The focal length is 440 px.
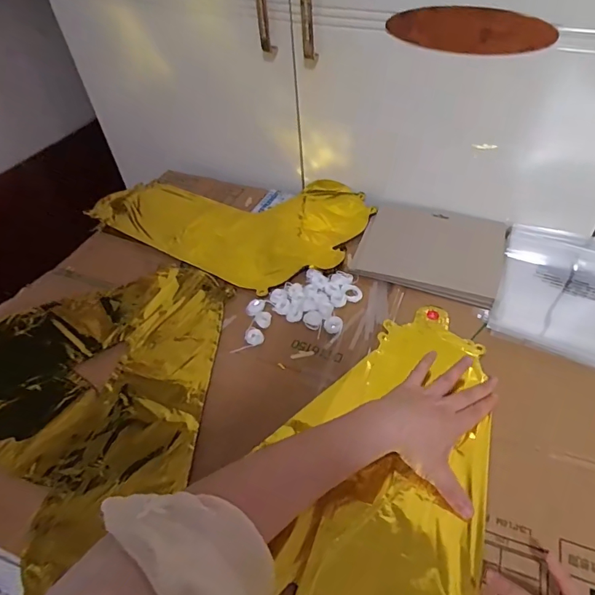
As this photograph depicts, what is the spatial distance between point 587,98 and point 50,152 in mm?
961

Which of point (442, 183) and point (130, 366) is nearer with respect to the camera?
point (130, 366)

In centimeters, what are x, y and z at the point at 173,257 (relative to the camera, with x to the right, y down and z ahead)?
(-17.8, -6.1, 65.5)

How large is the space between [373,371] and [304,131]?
0.399 m

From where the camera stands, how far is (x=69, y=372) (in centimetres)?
52.7

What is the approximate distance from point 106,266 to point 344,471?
47.9cm

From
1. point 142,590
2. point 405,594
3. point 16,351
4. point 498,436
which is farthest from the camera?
point 16,351

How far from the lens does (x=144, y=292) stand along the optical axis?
598mm

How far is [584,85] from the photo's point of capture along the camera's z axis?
19.53 inches

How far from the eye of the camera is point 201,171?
105.3 cm

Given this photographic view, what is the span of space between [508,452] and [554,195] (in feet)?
1.239

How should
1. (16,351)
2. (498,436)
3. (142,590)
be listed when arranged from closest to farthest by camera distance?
(142,590)
(498,436)
(16,351)

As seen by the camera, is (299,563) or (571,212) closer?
(299,563)

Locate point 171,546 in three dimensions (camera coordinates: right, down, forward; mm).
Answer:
(-78, 155, 298)

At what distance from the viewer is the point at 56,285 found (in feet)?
2.100

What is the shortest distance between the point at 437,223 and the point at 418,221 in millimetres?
30

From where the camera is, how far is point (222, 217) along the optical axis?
0.705 meters

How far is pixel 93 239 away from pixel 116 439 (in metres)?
0.354

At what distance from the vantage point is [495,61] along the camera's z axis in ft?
1.678

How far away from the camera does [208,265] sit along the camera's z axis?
0.626 m

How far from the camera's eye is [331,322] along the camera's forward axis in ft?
1.800

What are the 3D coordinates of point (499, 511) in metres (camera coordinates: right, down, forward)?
(0.185, 0.193, 0.402)

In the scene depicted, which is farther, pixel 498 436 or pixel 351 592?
pixel 498 436
